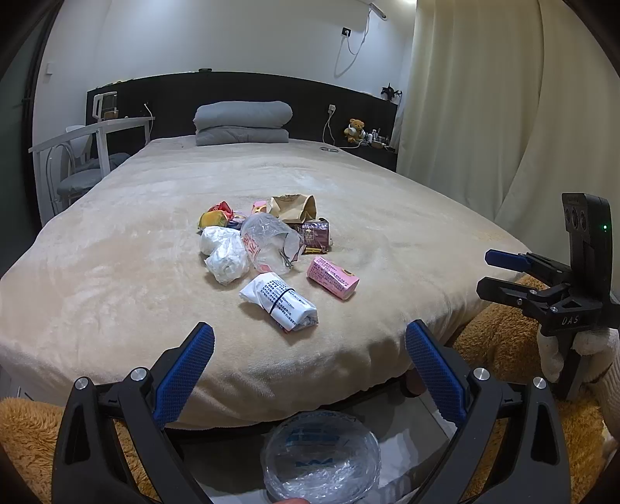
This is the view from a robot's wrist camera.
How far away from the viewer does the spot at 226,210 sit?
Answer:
35.4 centimetres
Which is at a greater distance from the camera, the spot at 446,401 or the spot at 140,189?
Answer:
the spot at 140,189
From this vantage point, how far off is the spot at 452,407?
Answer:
6.5 centimetres
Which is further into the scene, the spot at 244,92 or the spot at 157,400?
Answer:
the spot at 244,92
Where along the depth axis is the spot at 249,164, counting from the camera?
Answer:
76.1 centimetres
